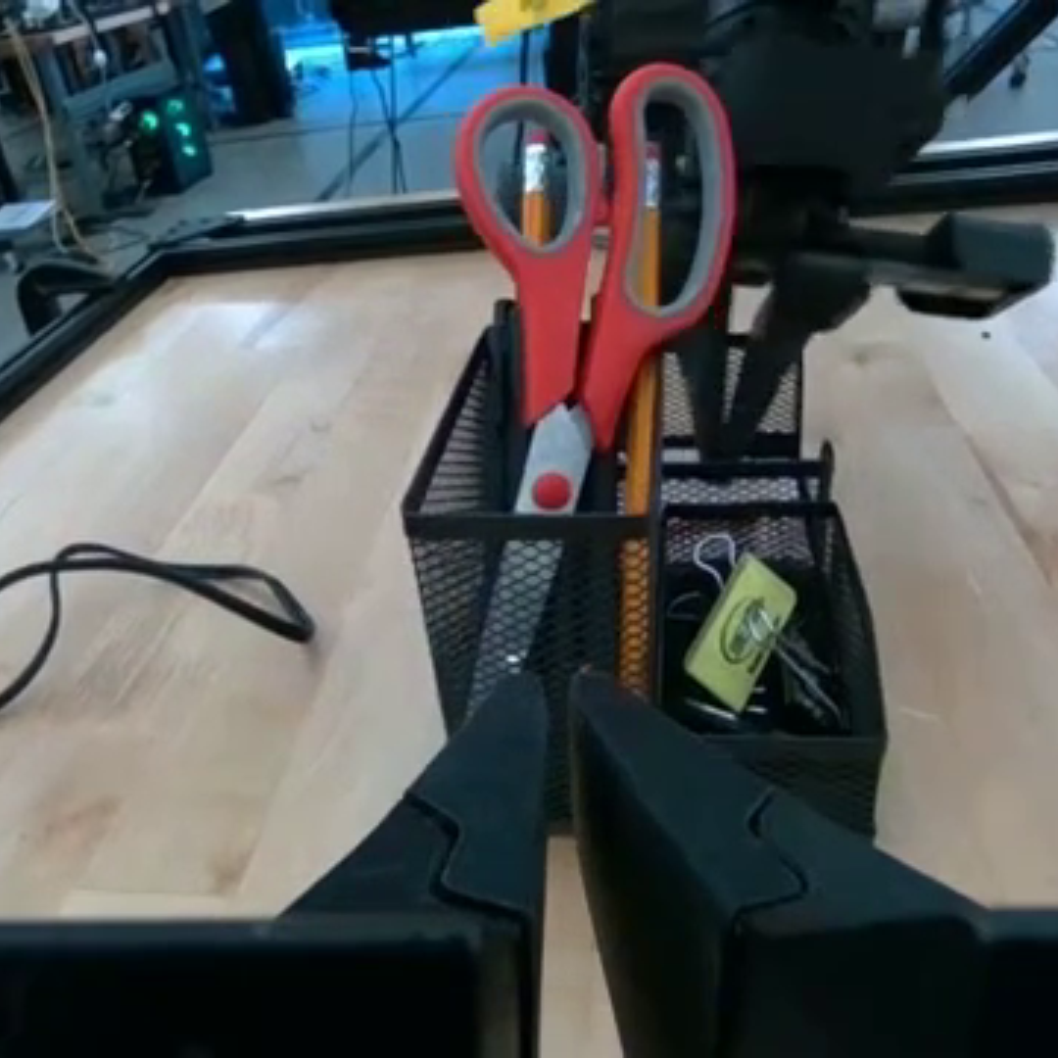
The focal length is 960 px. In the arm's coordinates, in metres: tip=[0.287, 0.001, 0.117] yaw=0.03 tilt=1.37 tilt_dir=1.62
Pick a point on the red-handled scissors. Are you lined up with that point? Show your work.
Red-handled scissors: pixel (577, 380)
Going straight down, the gripper lands: below the image
Gap right in the image ≈ 0.017 m
Gap up in the image ≈ 0.139 m
Image right, in the arm's axes = (cos(yaw), sin(yaw)) = (cos(0.03), sin(0.03)) = (1.000, 0.030)
Image up, in the arm's axes = (-sin(yaw), cos(yaw)) = (-0.030, 1.000)
Move = gap right × image right + gap up × image up = 0.017 × (1.000, 0.030) + 0.139 × (-0.030, 1.000) = (0.013, 0.140) m
Goal = tip + move = (0.287, 0.001) + (0.013, 0.140) = (0.300, 0.141) m
Distance to move = √(0.013² + 0.140²) = 0.141 m
Lined up (within 0.02 m)? 0.141 ≥ 0.02, so no
